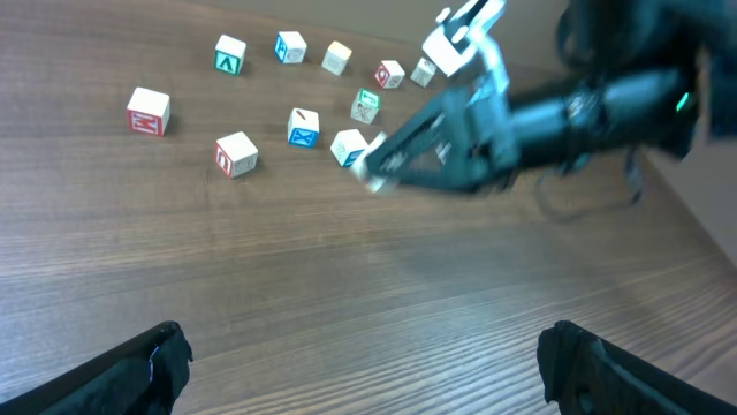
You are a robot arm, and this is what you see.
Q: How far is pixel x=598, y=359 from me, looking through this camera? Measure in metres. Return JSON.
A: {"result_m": 0.076}
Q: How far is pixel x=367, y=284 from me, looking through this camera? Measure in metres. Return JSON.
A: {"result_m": 0.382}
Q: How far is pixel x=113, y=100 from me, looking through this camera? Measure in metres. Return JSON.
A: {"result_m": 0.375}
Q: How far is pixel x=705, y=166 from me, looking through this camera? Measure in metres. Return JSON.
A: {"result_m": 0.761}
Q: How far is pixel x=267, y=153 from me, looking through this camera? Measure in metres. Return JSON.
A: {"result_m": 0.418}
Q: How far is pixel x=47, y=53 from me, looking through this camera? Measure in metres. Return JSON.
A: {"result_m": 0.373}
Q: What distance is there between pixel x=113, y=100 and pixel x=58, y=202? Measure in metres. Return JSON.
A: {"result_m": 0.126}
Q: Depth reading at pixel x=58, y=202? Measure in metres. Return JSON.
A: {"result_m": 0.304}
